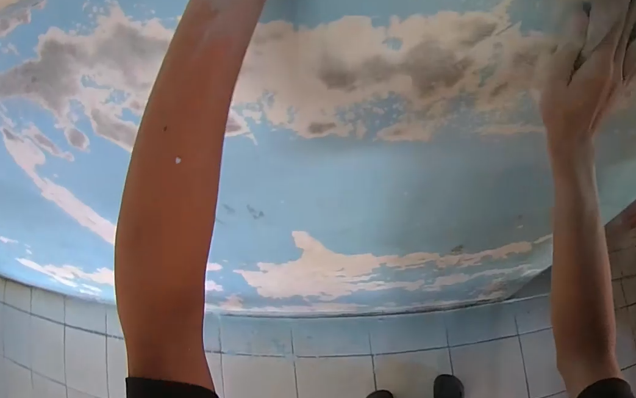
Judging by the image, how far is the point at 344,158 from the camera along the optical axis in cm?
44.9

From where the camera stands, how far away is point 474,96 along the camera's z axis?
1.095 ft

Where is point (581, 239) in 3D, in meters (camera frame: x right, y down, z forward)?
(0.233, 0.044, 0.278)

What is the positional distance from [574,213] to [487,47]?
172mm

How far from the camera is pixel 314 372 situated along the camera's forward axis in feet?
4.453

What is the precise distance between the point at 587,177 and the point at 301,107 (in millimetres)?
279

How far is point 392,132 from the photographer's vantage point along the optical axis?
1.287 ft

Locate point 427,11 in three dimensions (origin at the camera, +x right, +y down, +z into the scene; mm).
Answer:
(77, -142, 250)

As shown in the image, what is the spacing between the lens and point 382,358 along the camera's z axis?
1346 millimetres

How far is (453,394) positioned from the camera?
1.235m

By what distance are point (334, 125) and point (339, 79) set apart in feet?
0.214

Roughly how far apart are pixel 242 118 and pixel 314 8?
0.151 meters

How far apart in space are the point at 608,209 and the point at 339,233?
55.2 cm

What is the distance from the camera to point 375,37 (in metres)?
0.281

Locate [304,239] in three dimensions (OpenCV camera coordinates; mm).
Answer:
(-26, 71, 673)

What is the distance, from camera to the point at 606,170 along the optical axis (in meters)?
0.477

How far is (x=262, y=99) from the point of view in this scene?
35.3cm
